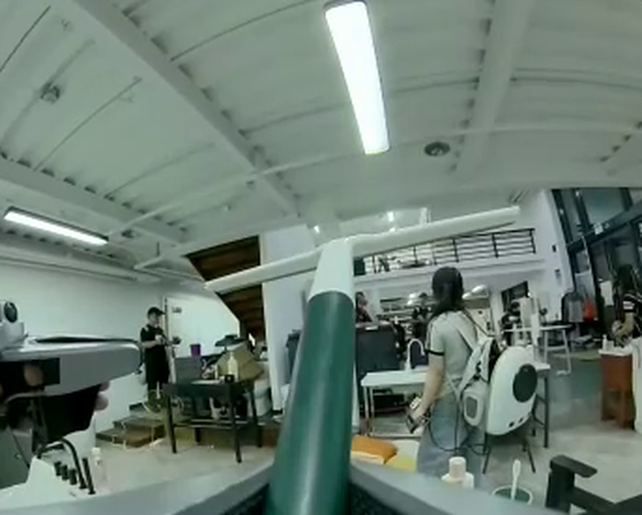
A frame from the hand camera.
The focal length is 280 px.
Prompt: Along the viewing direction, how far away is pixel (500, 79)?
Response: 157.1cm

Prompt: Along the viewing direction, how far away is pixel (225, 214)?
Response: 356.4cm

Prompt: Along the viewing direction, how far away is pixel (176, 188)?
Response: 283.3cm

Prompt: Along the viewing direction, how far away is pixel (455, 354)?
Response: 126.0cm

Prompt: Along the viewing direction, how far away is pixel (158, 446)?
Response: 275.6cm

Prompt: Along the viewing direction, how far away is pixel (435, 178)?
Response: 310.0cm

